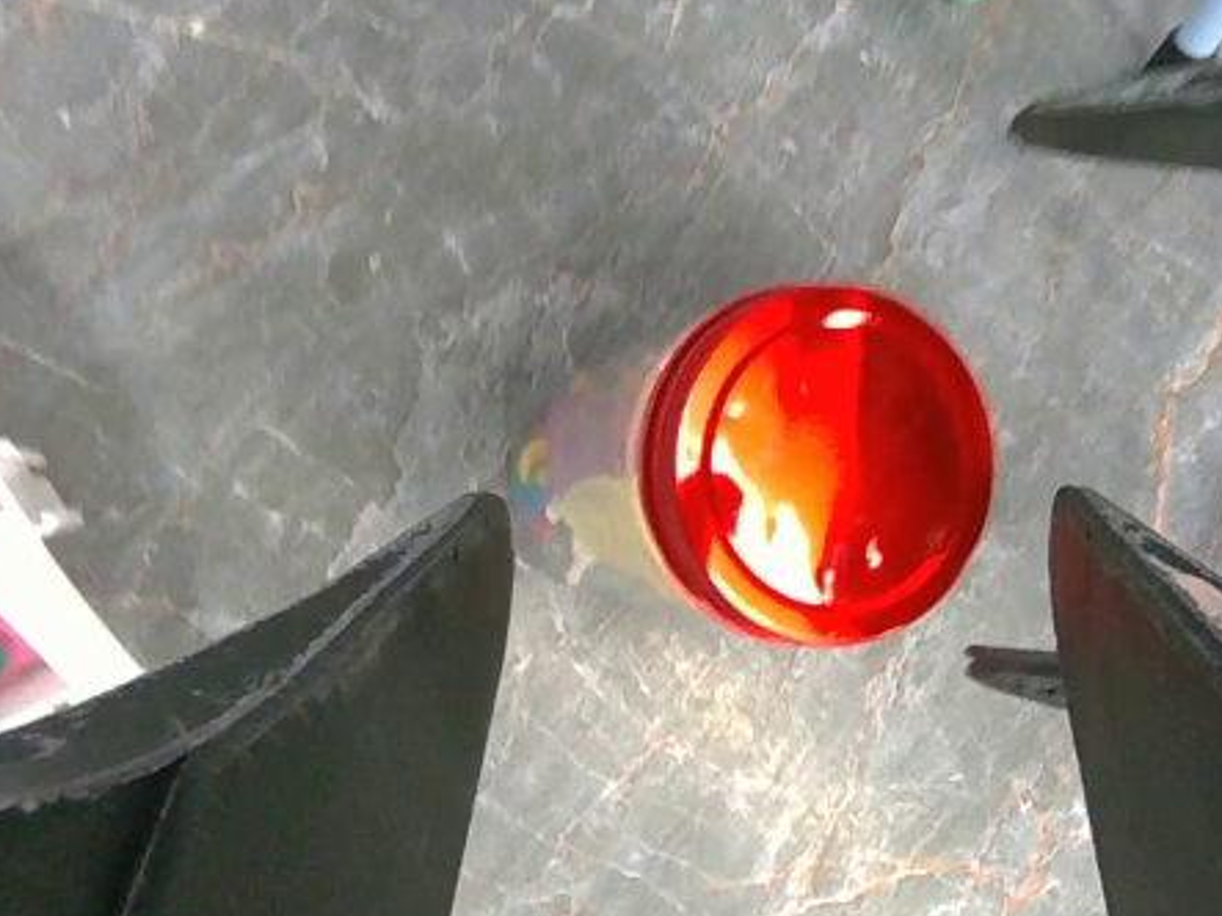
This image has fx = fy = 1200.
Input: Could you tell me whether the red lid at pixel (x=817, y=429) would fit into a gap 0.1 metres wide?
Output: Yes
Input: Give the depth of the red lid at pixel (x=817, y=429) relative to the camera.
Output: It's roughly 0.197 metres from the lens.
